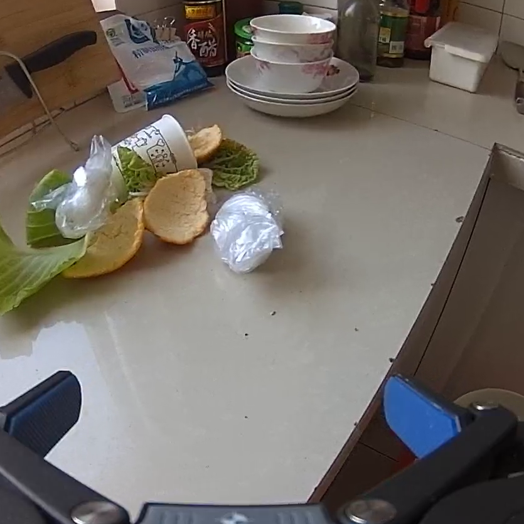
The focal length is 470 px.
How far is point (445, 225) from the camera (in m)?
0.414
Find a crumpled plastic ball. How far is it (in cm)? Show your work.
Location: (245, 233)
Endpoints: (218, 252), (273, 209)
Apparent size = sqrt((273 - 218)^2 + (252 - 209)^2) = 70 px
Actual size ≈ 5.3 cm
Distance from the camera = focal length * actual size / apparent size = 470 * 5.3 / 70 = 35.6 cm
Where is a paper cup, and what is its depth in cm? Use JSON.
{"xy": [157, 148], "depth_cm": 42.2}
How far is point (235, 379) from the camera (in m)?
0.300
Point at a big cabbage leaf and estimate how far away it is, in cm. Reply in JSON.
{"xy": [0, 251], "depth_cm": 37.0}
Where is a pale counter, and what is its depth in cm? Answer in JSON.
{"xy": [176, 346], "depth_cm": 32.2}
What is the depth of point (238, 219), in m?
0.358
